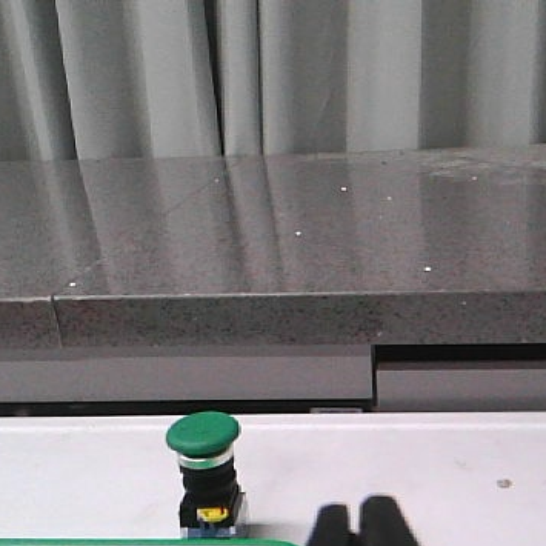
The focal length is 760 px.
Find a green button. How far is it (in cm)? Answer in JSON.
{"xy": [203, 434], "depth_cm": 39.2}
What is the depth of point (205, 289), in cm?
53.9
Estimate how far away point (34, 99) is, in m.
1.01
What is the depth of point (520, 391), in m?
0.56
